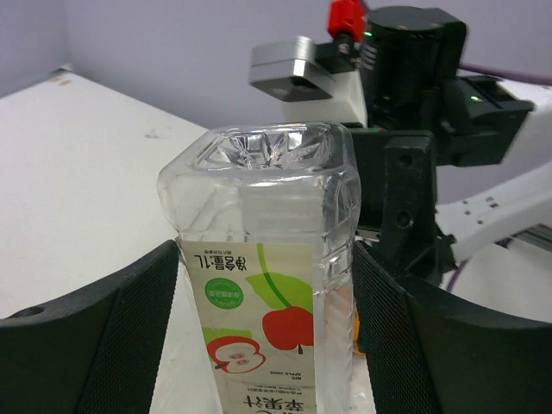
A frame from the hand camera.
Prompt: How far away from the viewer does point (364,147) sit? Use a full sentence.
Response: From the lens, point (364,147) is about 20.8 cm away.

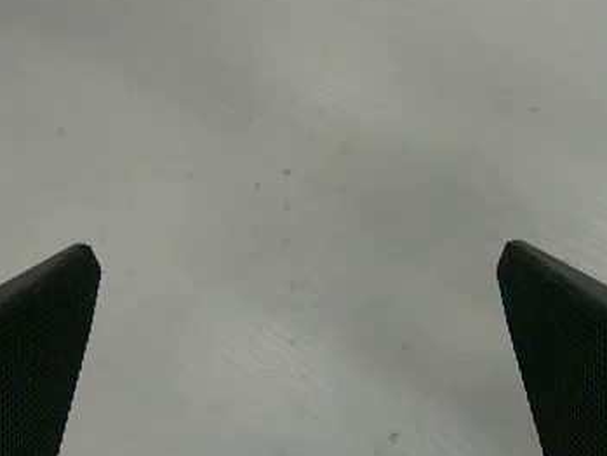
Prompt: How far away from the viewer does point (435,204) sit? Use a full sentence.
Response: From the lens, point (435,204) is about 29.0 cm away.

